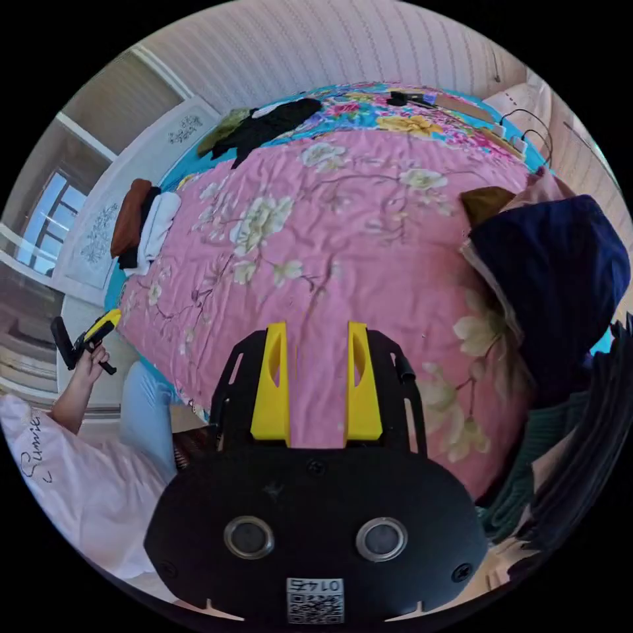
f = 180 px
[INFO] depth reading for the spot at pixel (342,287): 9.4 inches
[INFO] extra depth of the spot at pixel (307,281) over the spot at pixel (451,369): 3.0 inches
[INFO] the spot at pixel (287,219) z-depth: 11.9 inches
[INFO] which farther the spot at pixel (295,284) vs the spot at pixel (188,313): The spot at pixel (188,313)
